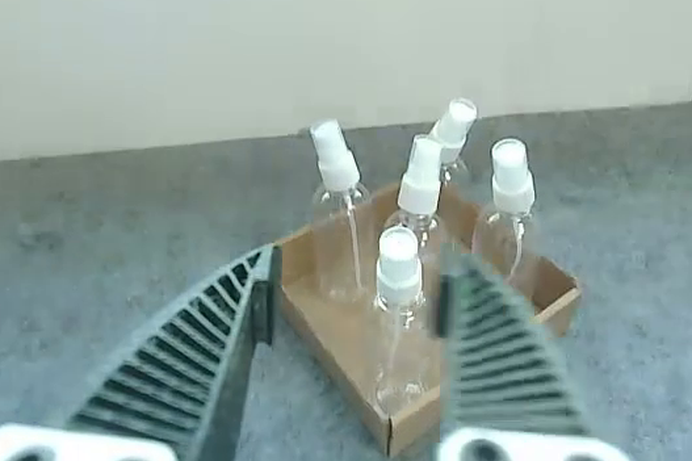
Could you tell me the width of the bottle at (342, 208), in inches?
about 1.5 in

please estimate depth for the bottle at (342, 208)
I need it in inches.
about 14.6 in

